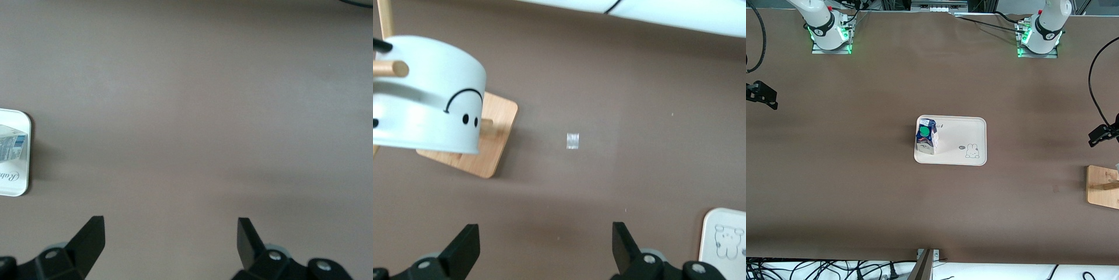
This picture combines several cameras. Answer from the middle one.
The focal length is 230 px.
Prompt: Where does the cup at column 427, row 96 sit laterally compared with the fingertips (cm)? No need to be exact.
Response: 9 left

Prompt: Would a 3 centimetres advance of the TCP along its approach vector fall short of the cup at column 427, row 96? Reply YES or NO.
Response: NO.

